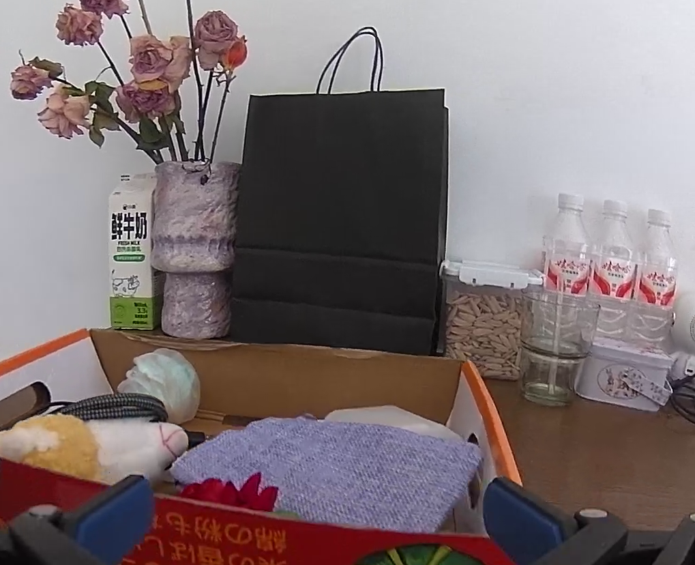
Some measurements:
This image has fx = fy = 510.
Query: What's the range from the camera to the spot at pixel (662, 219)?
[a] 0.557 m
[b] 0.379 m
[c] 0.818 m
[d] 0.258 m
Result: a
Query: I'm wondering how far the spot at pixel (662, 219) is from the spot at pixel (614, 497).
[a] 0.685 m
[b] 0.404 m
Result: b
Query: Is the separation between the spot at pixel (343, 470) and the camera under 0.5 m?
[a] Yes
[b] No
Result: a
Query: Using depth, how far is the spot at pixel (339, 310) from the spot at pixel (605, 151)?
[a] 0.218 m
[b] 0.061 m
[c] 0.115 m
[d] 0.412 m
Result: d
